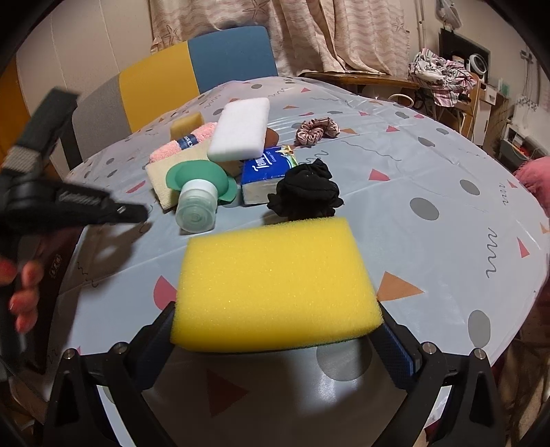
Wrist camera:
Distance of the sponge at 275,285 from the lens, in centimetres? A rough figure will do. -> It's about 9 centimetres away.
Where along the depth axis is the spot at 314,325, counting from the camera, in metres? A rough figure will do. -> 0.08 metres.
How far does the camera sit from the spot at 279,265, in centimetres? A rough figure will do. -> Close to 10 centimetres.
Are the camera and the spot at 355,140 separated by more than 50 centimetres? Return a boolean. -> False
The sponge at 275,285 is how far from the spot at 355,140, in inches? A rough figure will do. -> roughly 10 inches
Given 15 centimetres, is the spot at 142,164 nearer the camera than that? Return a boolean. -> False
